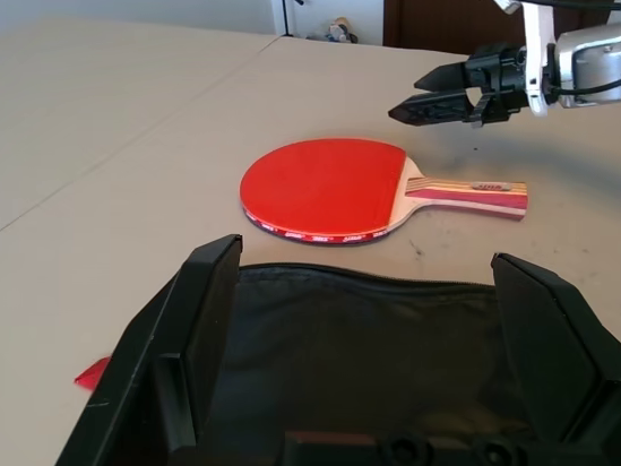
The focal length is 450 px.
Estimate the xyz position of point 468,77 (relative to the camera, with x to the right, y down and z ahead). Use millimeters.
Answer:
(141, -139, 393)

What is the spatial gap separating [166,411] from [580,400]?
0.252ft

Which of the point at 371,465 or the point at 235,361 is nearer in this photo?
the point at 371,465

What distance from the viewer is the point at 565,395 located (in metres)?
0.085

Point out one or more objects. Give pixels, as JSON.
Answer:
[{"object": "paddle", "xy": [325, 184]}]

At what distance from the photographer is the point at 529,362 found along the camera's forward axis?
0.100m

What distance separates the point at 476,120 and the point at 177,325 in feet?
1.196

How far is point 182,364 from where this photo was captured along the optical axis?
80 millimetres

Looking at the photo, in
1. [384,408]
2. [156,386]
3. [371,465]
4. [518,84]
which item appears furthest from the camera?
[518,84]

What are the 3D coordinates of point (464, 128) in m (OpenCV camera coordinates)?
(0.169, -0.115, 0.484)

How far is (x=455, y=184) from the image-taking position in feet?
1.247

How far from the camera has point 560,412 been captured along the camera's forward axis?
86 millimetres

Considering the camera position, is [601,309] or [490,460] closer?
[490,460]

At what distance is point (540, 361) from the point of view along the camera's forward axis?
0.314 feet

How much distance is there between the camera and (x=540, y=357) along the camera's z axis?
0.096 m

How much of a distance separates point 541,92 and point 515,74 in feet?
0.092

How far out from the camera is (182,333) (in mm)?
84

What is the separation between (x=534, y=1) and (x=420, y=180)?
160mm
